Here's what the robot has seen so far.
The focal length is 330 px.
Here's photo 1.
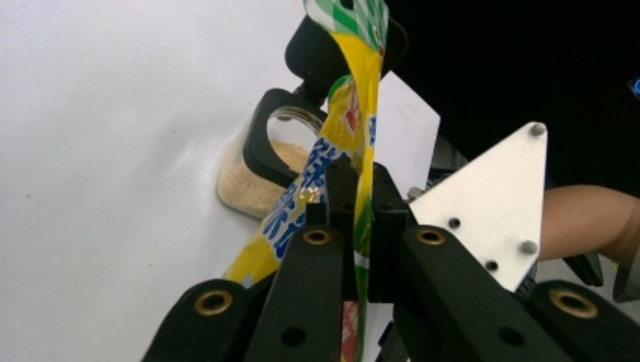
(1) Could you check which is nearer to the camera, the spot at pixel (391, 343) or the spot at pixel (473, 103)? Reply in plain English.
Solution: Should be the spot at pixel (391, 343).
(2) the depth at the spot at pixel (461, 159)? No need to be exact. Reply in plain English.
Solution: 162 centimeters from the camera.
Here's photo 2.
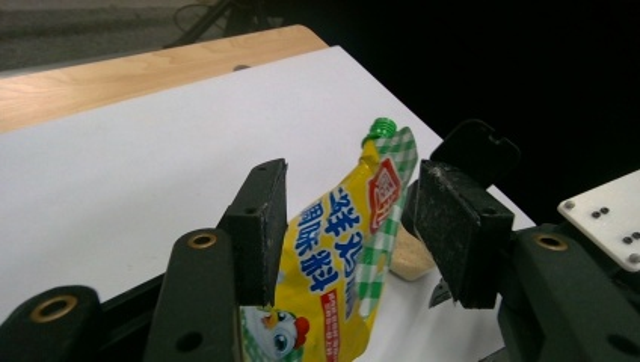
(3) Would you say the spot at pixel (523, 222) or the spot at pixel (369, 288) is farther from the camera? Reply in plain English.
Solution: The spot at pixel (523, 222) is the farther one.
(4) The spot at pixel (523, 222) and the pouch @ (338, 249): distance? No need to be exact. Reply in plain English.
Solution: The distance is about 51 centimeters.
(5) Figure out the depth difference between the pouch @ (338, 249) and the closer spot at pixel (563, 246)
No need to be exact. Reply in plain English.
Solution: I'd say 12 centimeters.
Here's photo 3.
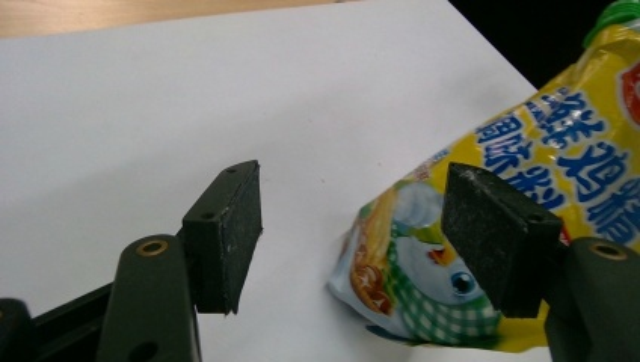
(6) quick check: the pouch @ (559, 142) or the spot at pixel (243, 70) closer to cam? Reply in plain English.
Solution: The pouch @ (559, 142) is closer.
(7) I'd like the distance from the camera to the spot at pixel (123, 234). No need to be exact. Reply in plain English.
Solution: I'd estimate 17 centimeters.
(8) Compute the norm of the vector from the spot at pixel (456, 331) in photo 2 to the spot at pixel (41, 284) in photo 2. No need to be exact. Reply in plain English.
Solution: Around 39 centimeters, point to point.
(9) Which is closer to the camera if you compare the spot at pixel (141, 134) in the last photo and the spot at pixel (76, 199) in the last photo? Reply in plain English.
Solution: Pretty sure it's the spot at pixel (76, 199) in the last photo.
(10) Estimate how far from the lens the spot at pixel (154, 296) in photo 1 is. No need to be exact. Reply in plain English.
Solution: Somewhere near 22 centimeters.
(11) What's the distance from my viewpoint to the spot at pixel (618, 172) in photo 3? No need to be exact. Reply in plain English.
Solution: I'd estimate 12 centimeters.
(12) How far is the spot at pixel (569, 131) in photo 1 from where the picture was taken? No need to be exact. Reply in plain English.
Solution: About 111 centimeters.
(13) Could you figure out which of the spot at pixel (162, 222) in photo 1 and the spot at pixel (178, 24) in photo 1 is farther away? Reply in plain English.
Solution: That would be the spot at pixel (178, 24) in photo 1.
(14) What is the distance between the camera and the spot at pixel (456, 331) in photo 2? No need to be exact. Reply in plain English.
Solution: The spot at pixel (456, 331) in photo 2 sits about 37 centimeters away.
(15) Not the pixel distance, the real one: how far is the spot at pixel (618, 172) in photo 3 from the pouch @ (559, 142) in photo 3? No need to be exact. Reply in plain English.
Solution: I'd say 2 centimeters.
